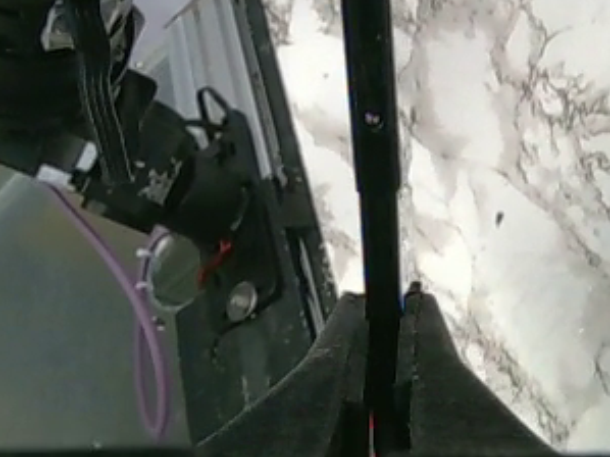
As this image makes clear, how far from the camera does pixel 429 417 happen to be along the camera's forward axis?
8.7cm

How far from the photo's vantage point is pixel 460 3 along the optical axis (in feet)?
1.884

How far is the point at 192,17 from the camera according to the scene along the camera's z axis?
0.840 metres

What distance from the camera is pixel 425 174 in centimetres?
54.0

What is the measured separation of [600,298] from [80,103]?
293 mm

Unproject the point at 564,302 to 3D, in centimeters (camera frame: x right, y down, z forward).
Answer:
(14.4, 4.2, 43.2)

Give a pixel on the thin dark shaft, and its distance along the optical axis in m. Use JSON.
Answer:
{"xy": [362, 78], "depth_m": 0.115}

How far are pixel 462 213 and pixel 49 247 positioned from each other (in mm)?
505

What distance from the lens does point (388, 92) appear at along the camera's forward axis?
116 millimetres

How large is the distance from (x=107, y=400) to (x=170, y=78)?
1.048 feet

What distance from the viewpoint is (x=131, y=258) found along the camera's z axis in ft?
2.460

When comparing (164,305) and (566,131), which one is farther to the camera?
(164,305)

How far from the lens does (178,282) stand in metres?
0.687

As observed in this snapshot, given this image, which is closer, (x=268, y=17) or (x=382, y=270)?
(x=382, y=270)

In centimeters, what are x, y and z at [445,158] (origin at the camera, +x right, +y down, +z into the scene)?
(9.5, -4.7, 53.2)

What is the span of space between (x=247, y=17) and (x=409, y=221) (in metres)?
0.331

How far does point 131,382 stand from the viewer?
0.682 meters
